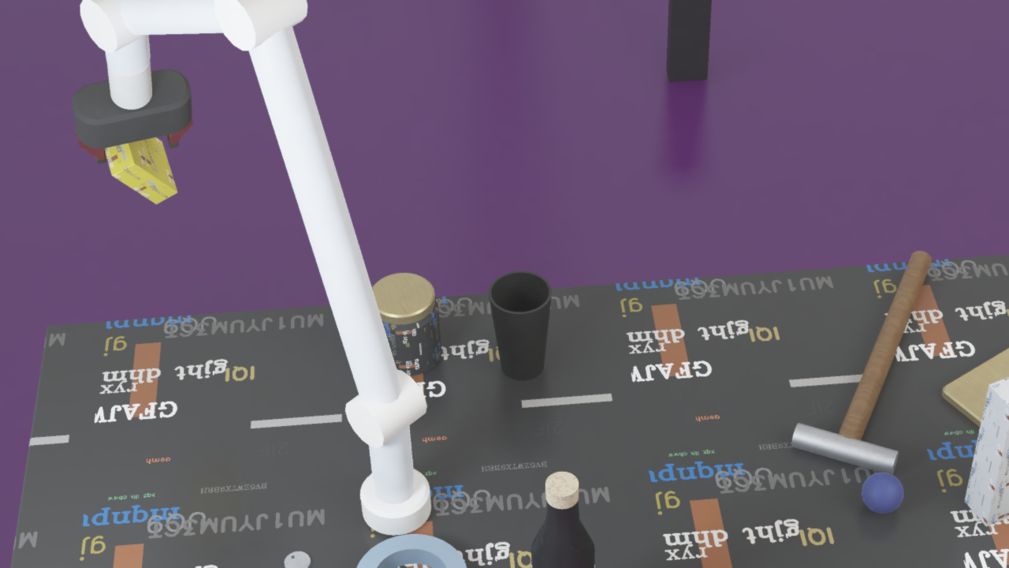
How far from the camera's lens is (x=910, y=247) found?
3.37 meters

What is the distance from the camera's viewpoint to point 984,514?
1.91 m

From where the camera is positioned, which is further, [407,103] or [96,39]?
[407,103]

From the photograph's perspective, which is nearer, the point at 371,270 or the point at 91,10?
the point at 91,10

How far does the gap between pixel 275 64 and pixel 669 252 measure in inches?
71.82

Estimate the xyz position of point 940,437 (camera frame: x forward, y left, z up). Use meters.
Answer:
(2.014, -0.473, -0.167)

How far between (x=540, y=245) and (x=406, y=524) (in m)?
1.52

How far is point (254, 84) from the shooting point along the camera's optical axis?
379.9cm

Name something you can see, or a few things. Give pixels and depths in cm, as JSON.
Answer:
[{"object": "cup", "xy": [521, 322], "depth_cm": 202.1}, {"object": "jar", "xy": [410, 321], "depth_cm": 204.6}]

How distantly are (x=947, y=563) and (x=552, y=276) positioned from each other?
152.9 centimetres

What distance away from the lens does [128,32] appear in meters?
1.73

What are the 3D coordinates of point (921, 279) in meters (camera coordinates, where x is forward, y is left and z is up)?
(2.171, -0.489, 0.005)

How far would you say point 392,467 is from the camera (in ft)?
6.18

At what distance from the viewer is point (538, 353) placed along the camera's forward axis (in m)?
2.07

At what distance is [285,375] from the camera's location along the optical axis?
2114 millimetres

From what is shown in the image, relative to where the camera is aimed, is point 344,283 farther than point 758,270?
No

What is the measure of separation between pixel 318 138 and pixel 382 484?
16.04 inches

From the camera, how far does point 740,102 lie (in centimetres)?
370.5
